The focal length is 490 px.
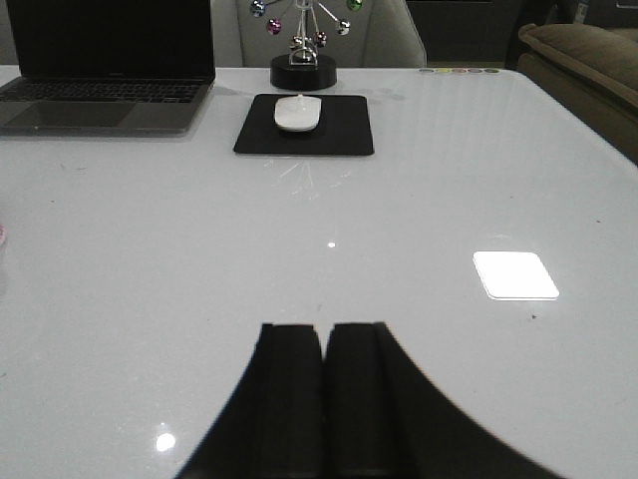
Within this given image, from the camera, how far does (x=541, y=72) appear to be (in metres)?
1.462

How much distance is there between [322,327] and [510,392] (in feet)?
0.402

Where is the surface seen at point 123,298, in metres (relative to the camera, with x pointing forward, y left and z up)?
(0.358, 0.140, -0.051)

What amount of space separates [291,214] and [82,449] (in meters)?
0.256

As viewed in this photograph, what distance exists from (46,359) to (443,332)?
25.6cm

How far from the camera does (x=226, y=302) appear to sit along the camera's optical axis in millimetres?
355

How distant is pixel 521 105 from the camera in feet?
2.321

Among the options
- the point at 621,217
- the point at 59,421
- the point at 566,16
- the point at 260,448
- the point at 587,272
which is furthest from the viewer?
the point at 566,16

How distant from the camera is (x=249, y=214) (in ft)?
1.500

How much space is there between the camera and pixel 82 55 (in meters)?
0.757

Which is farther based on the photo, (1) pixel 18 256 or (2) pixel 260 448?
(1) pixel 18 256

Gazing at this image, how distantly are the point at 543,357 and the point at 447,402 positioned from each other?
0.270 metres

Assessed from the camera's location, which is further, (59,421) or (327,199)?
(327,199)

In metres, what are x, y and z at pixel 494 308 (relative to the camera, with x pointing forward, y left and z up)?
(0.353, -0.128, -0.058)

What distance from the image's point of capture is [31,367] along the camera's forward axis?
0.305 meters

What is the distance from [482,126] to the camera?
64.1cm

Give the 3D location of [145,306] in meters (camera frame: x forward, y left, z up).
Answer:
(0.352, 0.122, -0.056)

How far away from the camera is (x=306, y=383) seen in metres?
0.092

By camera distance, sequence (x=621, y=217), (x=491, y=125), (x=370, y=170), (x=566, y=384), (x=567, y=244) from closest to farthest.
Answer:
(x=566, y=384) → (x=567, y=244) → (x=621, y=217) → (x=370, y=170) → (x=491, y=125)

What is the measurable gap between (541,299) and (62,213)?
16.29 inches

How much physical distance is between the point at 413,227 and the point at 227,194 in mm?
184

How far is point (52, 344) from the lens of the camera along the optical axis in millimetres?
321
